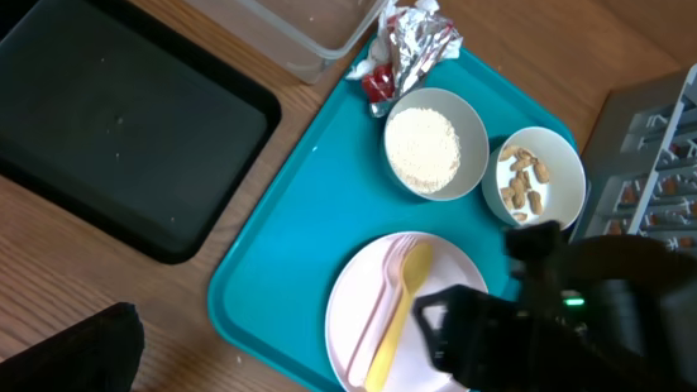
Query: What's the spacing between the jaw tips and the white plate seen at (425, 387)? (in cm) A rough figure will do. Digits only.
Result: 39
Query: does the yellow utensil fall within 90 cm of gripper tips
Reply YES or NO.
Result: YES
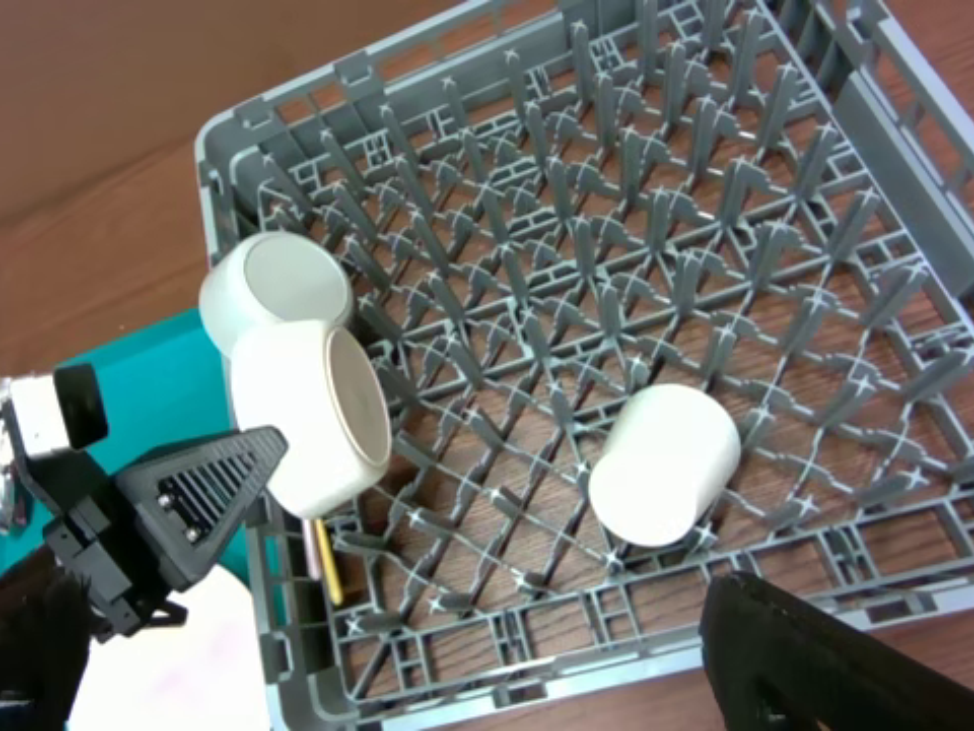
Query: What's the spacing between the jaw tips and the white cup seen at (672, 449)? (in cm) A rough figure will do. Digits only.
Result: 30
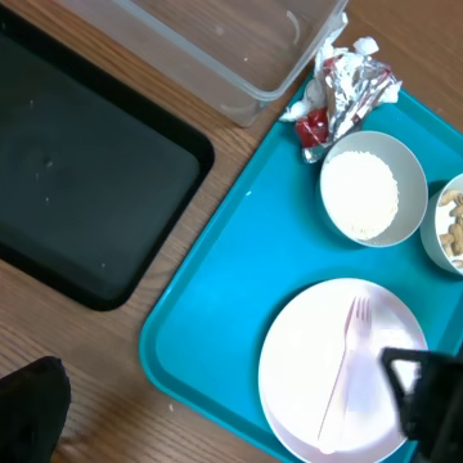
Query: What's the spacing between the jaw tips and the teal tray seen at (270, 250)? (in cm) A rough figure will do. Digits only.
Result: 34
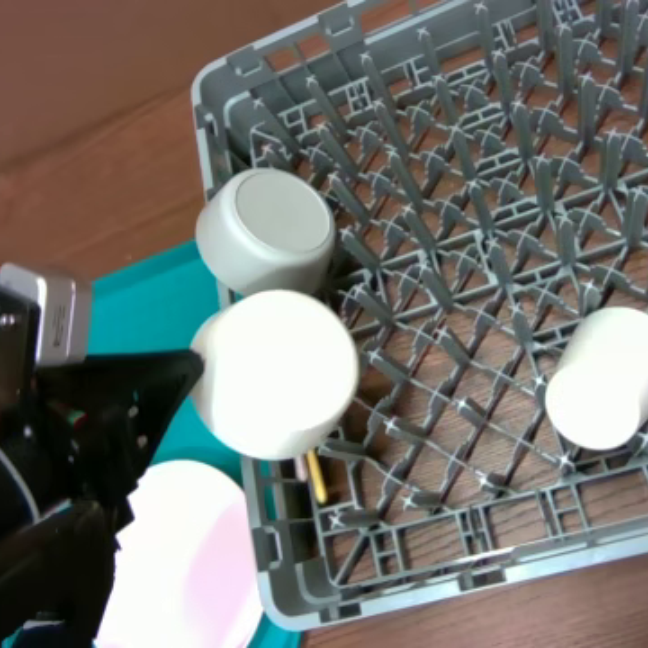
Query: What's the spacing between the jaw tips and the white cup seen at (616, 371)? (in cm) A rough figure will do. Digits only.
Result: 28
